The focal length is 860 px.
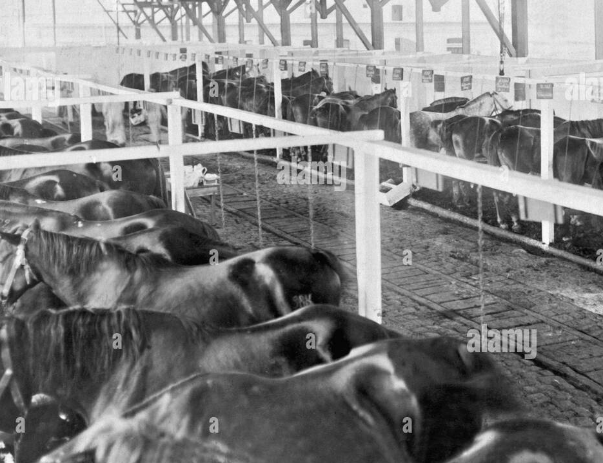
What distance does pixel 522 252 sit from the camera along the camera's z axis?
8.81 metres

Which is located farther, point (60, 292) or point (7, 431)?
point (60, 292)

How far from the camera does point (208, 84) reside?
765 inches

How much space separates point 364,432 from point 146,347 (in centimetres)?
78

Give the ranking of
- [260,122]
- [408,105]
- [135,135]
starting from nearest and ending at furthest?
[260,122] → [408,105] → [135,135]

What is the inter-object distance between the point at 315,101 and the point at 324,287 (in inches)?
505

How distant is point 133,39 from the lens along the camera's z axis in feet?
129

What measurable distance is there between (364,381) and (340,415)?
0.11 m

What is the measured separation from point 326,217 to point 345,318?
7924mm

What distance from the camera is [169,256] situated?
3704 millimetres

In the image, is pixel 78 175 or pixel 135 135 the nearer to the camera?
pixel 78 175

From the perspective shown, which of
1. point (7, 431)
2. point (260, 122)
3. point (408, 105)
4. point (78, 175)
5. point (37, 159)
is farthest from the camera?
point (408, 105)

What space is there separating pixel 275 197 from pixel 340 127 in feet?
10.5

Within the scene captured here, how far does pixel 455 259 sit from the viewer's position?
870 centimetres

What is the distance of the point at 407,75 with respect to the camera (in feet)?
44.1

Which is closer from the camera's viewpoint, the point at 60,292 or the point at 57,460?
the point at 57,460

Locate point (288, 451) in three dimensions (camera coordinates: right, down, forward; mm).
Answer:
(-31, 528, 2089)

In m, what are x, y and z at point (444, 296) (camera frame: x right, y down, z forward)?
(1.23, 0.56, 7.44)

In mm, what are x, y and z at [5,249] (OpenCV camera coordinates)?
(-1135, 69, 3320)

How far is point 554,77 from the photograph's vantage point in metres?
9.92

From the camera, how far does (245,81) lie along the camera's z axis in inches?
760

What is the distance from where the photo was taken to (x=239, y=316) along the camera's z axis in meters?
3.23

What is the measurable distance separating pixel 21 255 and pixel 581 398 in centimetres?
371
